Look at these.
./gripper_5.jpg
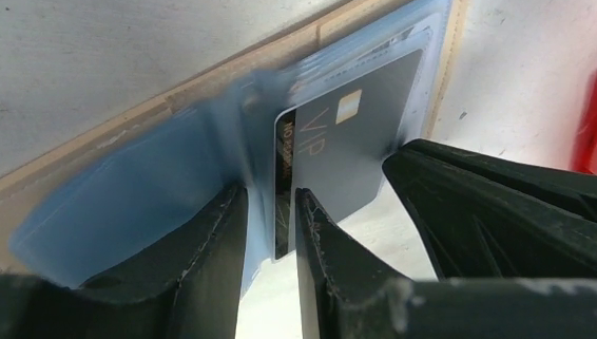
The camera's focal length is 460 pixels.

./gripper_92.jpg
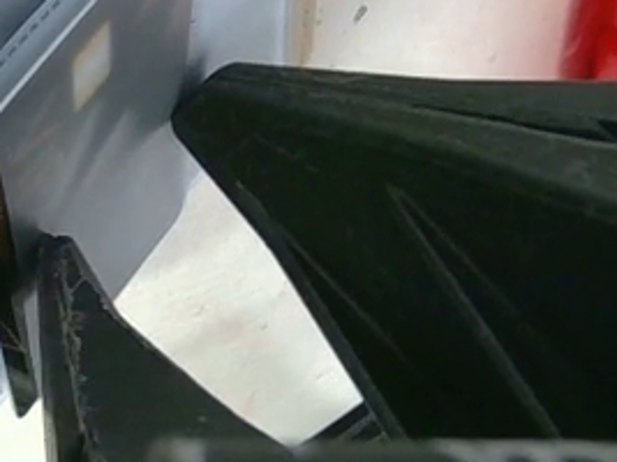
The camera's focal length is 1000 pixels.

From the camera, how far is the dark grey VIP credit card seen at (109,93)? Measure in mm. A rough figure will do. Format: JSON {"result_mm": 146}
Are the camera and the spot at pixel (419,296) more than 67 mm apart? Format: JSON {"result": true}
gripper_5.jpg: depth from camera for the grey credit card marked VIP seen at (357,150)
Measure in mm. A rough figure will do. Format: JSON {"result_mm": 164}
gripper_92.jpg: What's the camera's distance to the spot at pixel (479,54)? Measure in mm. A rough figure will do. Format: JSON {"result_mm": 345}
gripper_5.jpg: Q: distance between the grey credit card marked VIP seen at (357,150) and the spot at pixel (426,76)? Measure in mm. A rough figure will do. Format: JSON {"result_mm": 36}
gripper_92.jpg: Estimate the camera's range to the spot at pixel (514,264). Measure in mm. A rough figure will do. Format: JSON {"result_mm": 153}
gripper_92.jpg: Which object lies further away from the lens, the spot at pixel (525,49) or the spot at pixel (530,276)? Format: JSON {"result": "spot at pixel (525,49)"}
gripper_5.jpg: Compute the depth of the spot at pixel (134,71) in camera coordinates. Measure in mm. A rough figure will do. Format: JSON {"result_mm": 101}
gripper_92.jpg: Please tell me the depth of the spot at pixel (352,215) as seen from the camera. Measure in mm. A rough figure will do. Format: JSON {"result_mm": 162}
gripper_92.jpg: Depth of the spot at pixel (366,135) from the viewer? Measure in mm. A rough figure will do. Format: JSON {"result_mm": 154}
